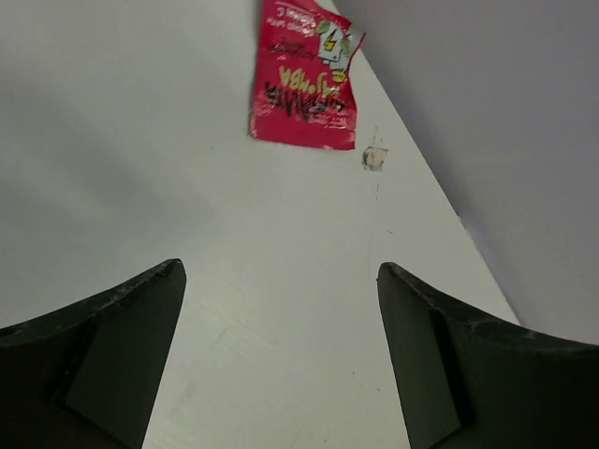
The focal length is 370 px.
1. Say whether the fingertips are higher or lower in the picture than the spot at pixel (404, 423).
higher
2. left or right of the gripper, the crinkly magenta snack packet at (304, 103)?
right
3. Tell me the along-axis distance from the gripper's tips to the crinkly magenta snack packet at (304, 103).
about 16.0 centimetres
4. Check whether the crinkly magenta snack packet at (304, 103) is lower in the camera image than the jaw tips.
no
